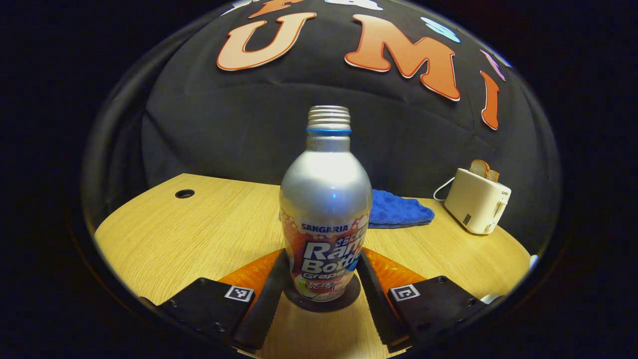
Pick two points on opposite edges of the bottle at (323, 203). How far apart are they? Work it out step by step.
Actual size ≈ 5.4 cm
Endpoints: (279, 203), (371, 203)
Size in the image = 371 − 279 = 92 px
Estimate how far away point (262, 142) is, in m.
0.353
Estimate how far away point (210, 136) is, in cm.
33.4
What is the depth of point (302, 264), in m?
0.099
